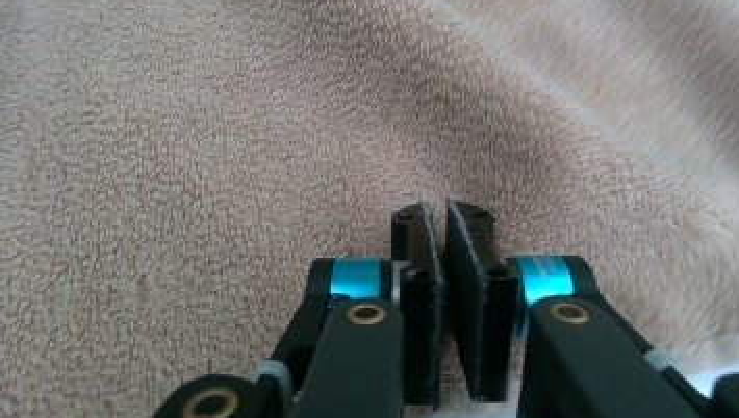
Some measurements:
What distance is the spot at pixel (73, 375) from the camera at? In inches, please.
Depth: 5.0 in.
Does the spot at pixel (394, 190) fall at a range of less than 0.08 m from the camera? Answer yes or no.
no
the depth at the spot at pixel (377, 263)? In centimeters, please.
8.6 cm or so.
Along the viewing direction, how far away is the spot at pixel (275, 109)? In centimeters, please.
Approximately 15.7 cm.
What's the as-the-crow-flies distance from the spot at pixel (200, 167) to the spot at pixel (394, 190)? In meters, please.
Around 0.064 m.
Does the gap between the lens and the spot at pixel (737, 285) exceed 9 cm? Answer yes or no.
yes
